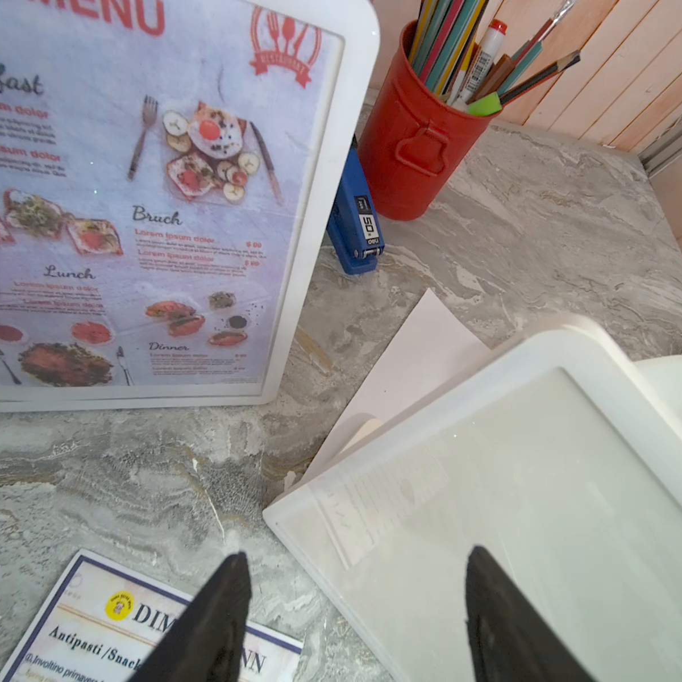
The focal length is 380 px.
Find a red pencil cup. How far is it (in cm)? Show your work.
Pixel: (418, 138)
Endpoints: (376, 101), (458, 163)
Apparent size = √((458 − 376)² + (163 − 101)²) = 103 px
Real size ≈ 8.1 cm
Distance from the camera = focal length × real size ÷ apparent size = 380 × 8.1 ÷ 103 = 29.9 cm
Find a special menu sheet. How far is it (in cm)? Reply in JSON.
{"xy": [77, 150], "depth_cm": 12.1}
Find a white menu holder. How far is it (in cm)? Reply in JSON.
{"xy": [580, 460], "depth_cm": 9.7}
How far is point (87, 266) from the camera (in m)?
0.15
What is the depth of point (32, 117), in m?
0.11
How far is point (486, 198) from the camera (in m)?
0.43
